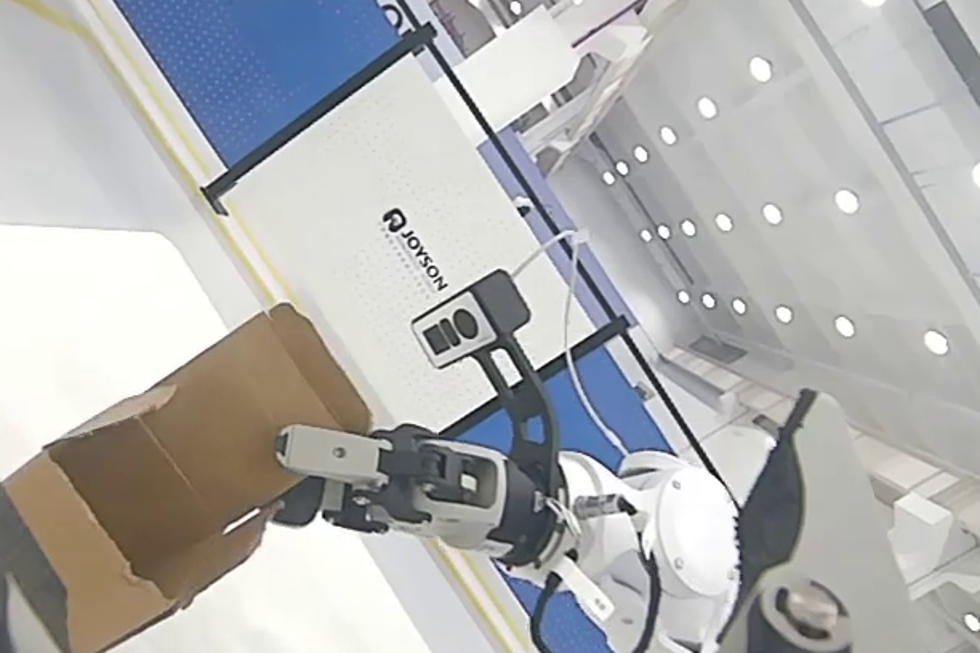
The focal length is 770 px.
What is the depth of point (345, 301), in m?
3.200
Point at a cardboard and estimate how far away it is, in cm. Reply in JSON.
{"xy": [157, 496], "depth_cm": 34.0}
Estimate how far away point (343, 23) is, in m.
3.063
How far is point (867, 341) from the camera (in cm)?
607.4
